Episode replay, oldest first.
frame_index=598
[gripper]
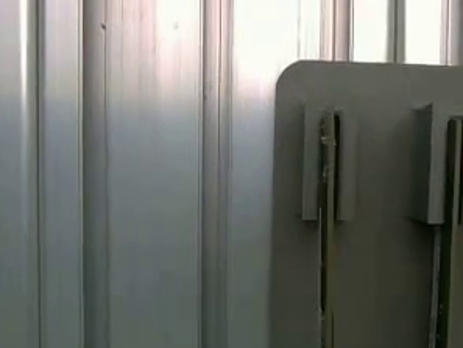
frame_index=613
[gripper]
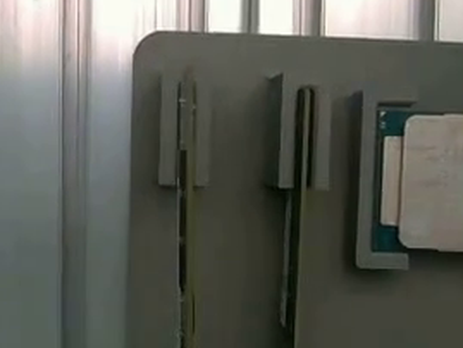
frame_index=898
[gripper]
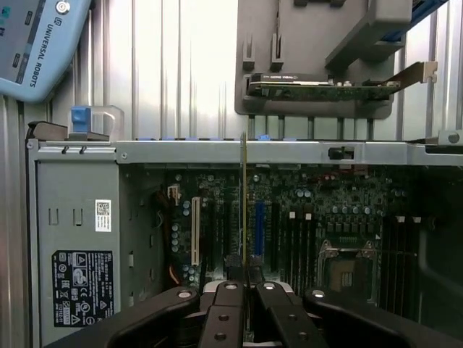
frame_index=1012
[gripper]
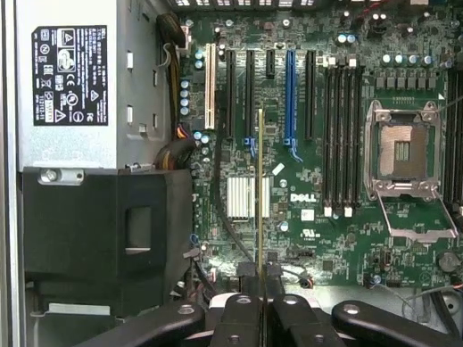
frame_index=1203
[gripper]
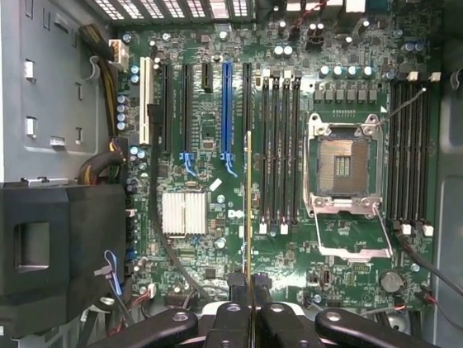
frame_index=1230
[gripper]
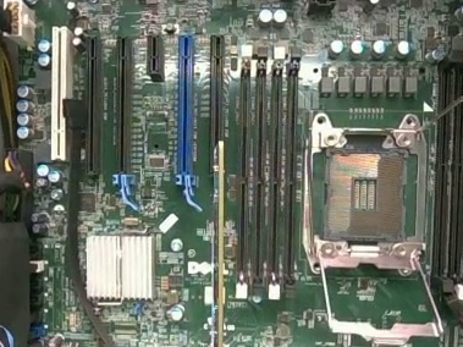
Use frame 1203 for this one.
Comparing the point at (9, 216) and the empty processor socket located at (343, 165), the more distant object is the empty processor socket located at (343, 165).
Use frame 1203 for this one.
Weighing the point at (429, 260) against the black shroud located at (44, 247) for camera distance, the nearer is the black shroud located at (44, 247).
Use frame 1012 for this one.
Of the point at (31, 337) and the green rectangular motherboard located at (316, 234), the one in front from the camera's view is the point at (31, 337).
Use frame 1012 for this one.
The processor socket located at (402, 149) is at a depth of 35 cm.
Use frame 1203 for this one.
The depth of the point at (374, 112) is 32 cm.
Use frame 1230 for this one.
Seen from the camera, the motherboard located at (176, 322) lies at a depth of 31 cm.
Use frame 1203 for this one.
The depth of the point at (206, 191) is 34 cm.
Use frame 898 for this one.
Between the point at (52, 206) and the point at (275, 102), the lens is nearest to the point at (52, 206).
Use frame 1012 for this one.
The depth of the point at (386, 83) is 35 cm.
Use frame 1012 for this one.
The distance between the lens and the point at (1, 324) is 42 cm.
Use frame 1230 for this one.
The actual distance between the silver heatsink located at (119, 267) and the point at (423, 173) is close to 21 cm.
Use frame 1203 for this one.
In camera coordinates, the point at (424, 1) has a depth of 31 cm.
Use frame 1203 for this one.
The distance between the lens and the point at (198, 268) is 34 cm.
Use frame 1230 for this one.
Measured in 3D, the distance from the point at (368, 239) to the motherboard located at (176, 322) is 14 cm.
